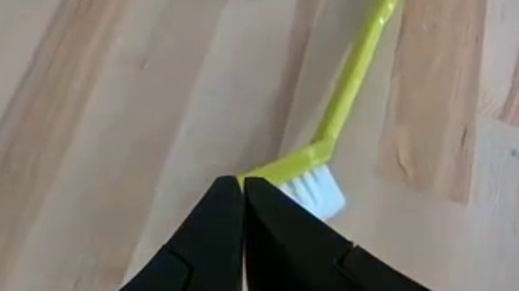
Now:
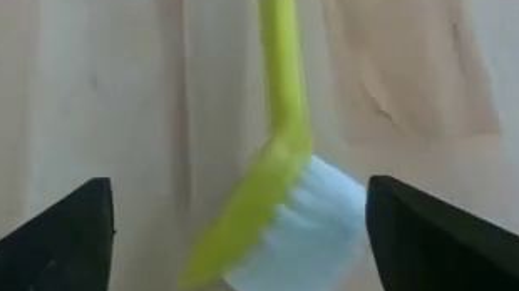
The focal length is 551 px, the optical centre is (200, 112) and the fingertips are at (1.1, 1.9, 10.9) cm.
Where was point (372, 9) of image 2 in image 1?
[417, 102]
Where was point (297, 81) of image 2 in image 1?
[340, 122]
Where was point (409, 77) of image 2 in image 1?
[424, 152]
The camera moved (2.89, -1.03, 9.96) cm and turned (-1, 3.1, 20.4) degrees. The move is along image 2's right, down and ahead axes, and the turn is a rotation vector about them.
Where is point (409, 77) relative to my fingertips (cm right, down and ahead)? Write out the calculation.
In image 1: (424, 152)
Lens distortion: small, but the point shifts too little to triangulate reliably
Estimated depth ≈ 15.9 cm
Right of the camera = (x - centre x) * depth / focal length = (409 - 200) * 15.9 / 551 = 6.0 cm
Down from the camera = (y - centre y) * depth / focal length = (77 - 112) * 15.9 / 551 = -1.0 cm
Offset = (right, down, depth) - fingertips = (6.0, -1.0, 15.9) - (1.1, 1.9, 10.9) = (4.9, -2.9, 5.0) cm
If I closed now, would that point be between the fingertips? no
